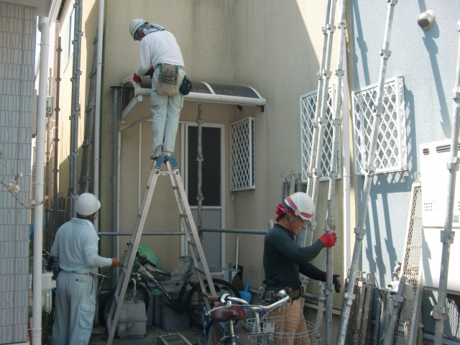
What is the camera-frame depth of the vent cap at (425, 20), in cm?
387.1
